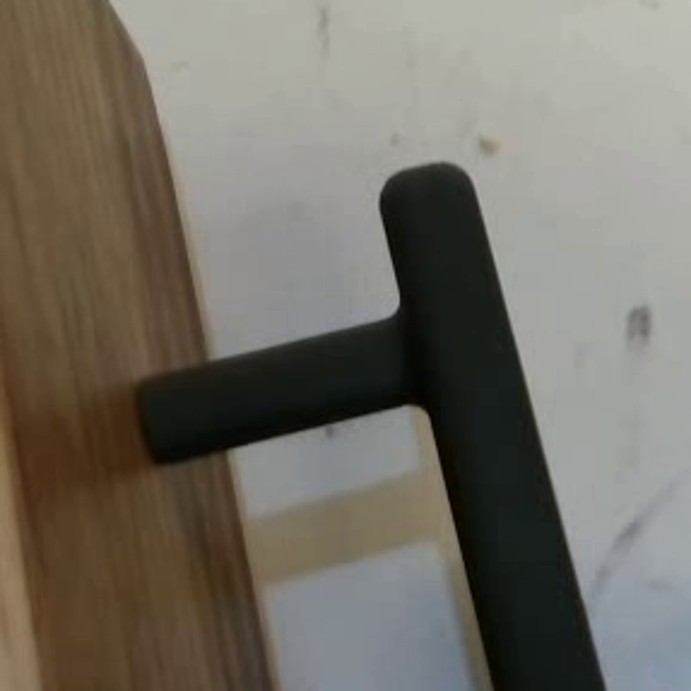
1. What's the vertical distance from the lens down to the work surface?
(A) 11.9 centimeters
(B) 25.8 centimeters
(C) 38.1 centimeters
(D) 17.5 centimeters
B
